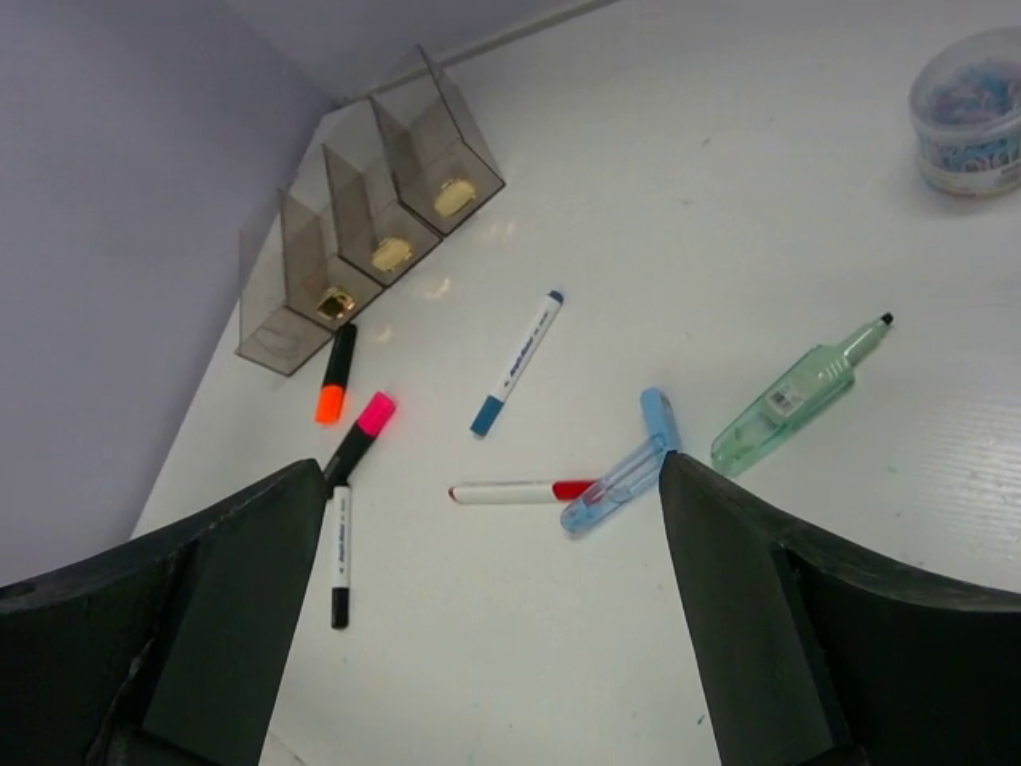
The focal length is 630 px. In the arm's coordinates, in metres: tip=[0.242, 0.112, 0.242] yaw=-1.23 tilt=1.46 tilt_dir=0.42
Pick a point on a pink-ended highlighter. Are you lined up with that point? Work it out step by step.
Pink-ended highlighter: at (380, 407)
Going straight down, the gripper lands at: (783, 625)
Offset right in the image ≈ -0.282 m
Offset up in the image ≈ 0.209 m
Image right, in the arm's axes = (cos(yaw), sin(yaw)) = (cos(-1.23), sin(-1.23)) = (0.334, -0.942)
Image up, in the arm's axes = (-sin(yaw), cos(yaw)) = (0.942, 0.334)
Move = offset right · image right + offset up · image up = -0.282 · (0.334, -0.942) + 0.209 · (0.942, 0.334) = (0.103, 0.335) m
New position = tip + move = (0.242, 0.112) + (0.103, 0.335) = (0.345, 0.447) m
Distance to move = √(0.103² + 0.335²) = 0.350 m
Lined up (within 0.02 m)? 0.350 ≥ 0.02, so no
